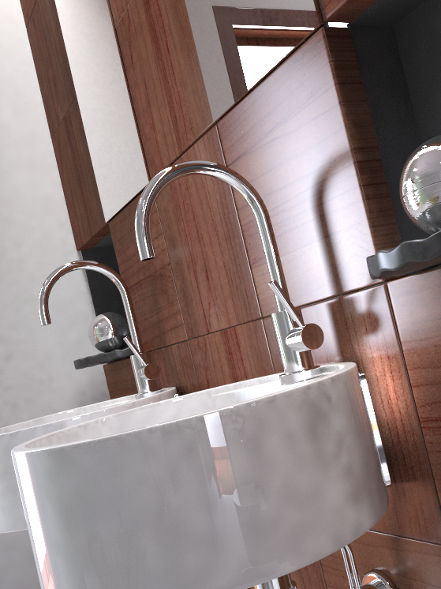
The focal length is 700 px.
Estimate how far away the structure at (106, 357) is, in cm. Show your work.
Edges: (74, 364), (132, 352)
Actual size ≈ 14.9 cm
Apparent size = √((132 − 74)² + (364 − 352)²) = 59 px
Depth = focal length × actual size ÷ apparent size = 700 × 14.9 ÷ 59 = 176.8 cm
